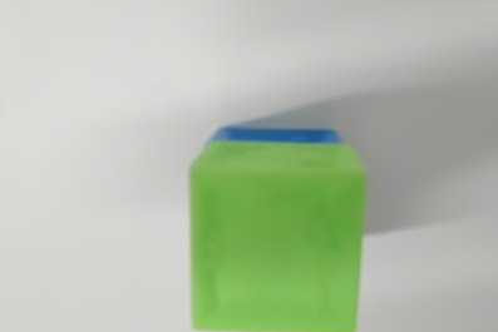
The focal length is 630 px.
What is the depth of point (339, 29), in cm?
27.3
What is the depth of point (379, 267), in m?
0.304
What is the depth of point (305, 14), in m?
0.272
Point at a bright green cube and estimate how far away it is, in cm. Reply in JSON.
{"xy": [277, 207], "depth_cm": 19.2}
